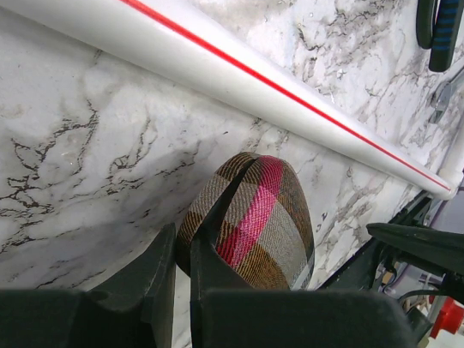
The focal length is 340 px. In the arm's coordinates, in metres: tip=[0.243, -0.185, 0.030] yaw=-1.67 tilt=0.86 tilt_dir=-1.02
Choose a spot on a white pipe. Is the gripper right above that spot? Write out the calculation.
White pipe: pixel (133, 19)
Where the gripper would land: (184, 232)
Error right in the image ≈ -0.026 m
Error up in the image ≈ 0.083 m
Image right, in the arm's axes = (cos(yaw), sin(yaw)) = (cos(-1.67), sin(-1.67)) = (-0.099, -0.995)
Image up, in the arm's axes = (-sin(yaw), cos(yaw)) = (0.995, -0.099)
Move = error right * image right + error up * image up = -0.026 * (-0.099, -0.995) + 0.083 * (0.995, -0.099) = (0.085, 0.018) m
Goal = tip + move = (0.243, -0.185) + (0.085, 0.018) = (0.328, -0.167) m
Distance to move = sqrt(0.085^2 + 0.018^2) = 0.087 m
Lined up (within 0.02 m)? 0.087 >= 0.02, so no
